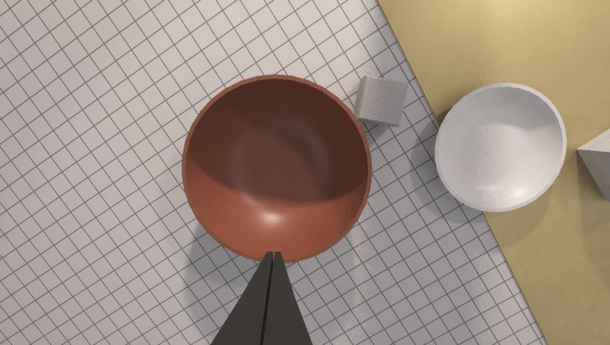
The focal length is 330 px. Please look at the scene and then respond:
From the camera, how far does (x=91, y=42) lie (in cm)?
28.2

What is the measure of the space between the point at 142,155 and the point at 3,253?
0.168 metres

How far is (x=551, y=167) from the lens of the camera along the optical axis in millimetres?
269

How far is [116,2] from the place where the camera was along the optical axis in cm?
27.7

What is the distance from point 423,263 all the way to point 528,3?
236mm

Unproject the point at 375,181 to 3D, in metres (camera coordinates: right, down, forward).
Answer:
(0.063, 0.008, 0.293)

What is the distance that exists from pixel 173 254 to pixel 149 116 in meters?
0.129

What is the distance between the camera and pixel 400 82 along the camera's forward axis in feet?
0.815

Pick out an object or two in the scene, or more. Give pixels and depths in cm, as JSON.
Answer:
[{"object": "cube", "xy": [380, 100], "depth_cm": 25.0}, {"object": "bowl", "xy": [276, 168], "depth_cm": 29.0}]

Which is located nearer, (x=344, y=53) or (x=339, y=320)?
(x=344, y=53)

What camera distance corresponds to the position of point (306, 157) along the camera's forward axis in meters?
0.288

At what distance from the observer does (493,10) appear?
26.9cm

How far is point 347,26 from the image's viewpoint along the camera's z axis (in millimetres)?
275

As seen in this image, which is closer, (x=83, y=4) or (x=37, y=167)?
(x=83, y=4)

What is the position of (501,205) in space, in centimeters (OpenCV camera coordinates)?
(16.4, 2.7, 27.4)

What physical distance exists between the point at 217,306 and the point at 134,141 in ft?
0.565

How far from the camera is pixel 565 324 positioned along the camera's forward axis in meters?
0.305
